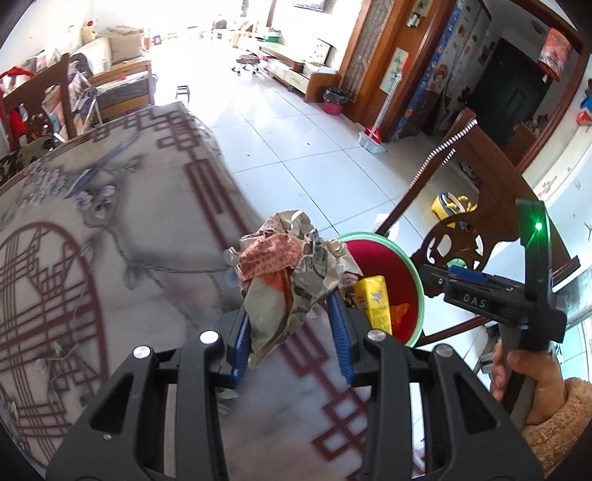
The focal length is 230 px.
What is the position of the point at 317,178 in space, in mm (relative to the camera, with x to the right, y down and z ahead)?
(148, -425, 1548)

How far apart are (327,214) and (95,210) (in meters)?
1.24

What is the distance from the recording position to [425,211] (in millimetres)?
1657

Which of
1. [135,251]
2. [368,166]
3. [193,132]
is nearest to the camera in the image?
[135,251]

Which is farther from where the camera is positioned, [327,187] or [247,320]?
[327,187]

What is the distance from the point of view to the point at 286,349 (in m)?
0.23

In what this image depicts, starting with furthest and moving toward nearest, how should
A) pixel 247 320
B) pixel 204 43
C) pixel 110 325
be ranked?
pixel 204 43 → pixel 110 325 → pixel 247 320

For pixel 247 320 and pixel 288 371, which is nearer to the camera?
pixel 247 320

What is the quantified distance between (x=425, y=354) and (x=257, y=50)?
3.76 m

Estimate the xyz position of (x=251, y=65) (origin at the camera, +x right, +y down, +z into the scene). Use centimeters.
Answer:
(-61.7, -241.0, 249.6)

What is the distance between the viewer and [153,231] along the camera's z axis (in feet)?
0.89

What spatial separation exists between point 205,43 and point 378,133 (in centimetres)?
394.5

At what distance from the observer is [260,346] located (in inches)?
3.78

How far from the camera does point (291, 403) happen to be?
0.663ft

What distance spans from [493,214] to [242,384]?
1.762 ft

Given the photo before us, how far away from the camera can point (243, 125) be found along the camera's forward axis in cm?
174.1

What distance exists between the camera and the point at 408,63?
54.49 inches

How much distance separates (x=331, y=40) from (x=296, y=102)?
944 mm

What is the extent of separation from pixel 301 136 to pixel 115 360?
193.6cm

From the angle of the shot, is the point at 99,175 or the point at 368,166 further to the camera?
the point at 368,166

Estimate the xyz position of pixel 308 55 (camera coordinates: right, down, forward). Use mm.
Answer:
(164, -2339, 2258)

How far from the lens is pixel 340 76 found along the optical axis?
202.7cm

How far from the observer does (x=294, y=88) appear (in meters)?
2.40
